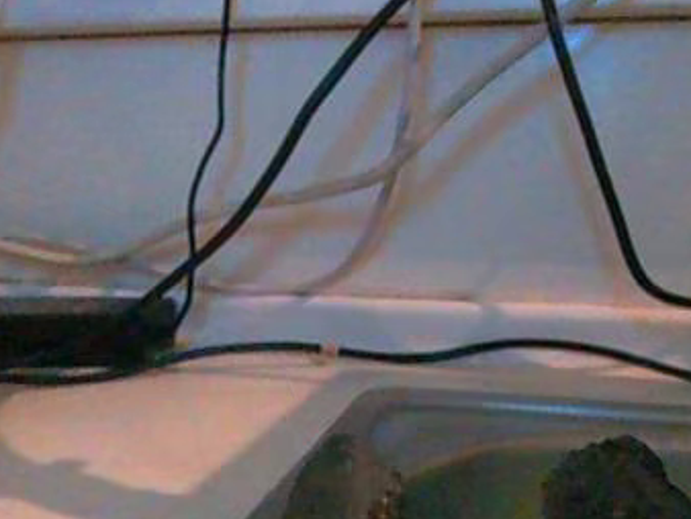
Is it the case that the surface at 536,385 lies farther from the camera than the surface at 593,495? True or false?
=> true
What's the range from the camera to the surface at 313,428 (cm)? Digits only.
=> 39.3
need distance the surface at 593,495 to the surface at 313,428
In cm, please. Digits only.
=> 31.6
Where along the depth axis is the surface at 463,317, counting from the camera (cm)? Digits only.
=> 47.6
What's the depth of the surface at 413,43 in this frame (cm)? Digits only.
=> 45.0
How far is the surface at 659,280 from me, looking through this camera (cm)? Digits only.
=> 44.9
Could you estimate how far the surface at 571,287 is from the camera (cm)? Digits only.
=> 46.4
